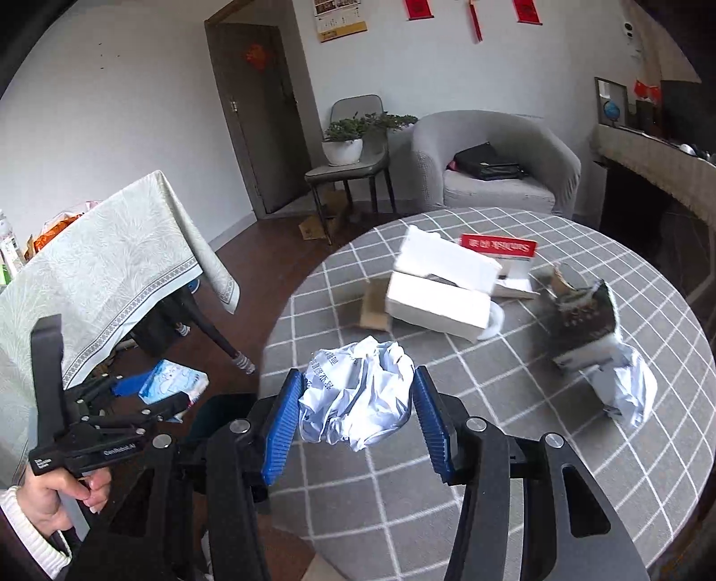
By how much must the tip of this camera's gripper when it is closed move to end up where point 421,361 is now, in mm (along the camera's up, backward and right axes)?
(-7, -64, 46)

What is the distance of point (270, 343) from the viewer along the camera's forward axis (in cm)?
23.7

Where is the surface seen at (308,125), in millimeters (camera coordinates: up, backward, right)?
(1882, -2483, -517)

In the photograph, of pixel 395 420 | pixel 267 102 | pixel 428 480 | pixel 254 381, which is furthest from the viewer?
pixel 267 102

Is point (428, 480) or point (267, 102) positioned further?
point (267, 102)

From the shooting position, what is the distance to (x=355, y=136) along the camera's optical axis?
1.180 meters

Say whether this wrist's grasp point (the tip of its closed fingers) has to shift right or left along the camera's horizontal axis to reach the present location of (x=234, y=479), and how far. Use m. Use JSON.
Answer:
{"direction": "left", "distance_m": 0.030}

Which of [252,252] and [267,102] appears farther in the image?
[267,102]

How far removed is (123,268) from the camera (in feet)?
1.447

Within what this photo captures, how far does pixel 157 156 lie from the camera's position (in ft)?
4.381

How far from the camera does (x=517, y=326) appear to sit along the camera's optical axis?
0.649 feet

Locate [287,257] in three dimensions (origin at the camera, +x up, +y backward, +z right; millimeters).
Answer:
(260, -1576, -406)

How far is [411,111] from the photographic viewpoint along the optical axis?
1.310 m

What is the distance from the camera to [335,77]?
1302 mm

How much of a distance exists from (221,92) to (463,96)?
1.895 metres

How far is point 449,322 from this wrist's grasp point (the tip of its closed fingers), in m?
0.089

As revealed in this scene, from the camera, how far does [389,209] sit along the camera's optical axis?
5.764 feet

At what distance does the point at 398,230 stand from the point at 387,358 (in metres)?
0.278

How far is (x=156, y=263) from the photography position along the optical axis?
51.0cm

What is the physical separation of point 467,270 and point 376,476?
153 millimetres

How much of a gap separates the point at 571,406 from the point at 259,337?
3.506 feet

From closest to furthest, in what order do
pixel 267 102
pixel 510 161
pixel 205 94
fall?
pixel 510 161 < pixel 205 94 < pixel 267 102

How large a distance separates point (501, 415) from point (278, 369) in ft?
0.552

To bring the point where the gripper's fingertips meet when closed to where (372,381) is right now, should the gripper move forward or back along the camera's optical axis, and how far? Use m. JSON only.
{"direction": "back", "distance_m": 0.023}

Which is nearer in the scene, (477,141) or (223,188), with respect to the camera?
(477,141)

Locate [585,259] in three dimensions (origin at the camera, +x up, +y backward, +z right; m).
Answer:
(0.050, -0.245, 0.277)

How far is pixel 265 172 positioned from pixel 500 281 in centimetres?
251.4
